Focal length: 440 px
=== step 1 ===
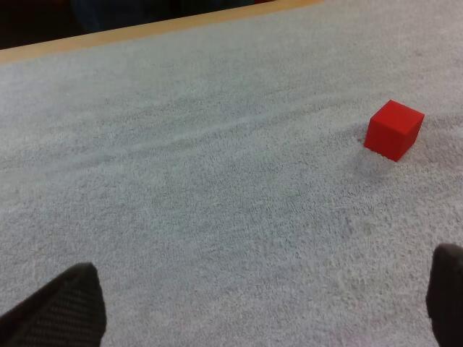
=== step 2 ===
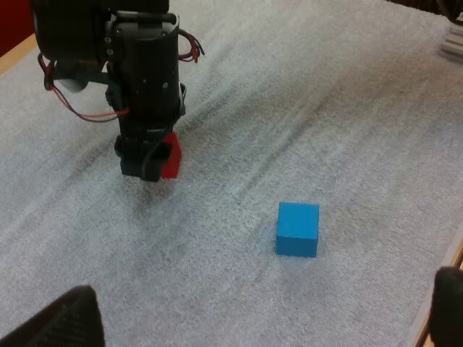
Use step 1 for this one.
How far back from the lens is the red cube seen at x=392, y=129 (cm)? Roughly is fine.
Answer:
43 cm
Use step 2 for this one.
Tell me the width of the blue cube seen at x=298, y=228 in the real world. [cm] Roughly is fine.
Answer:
4 cm
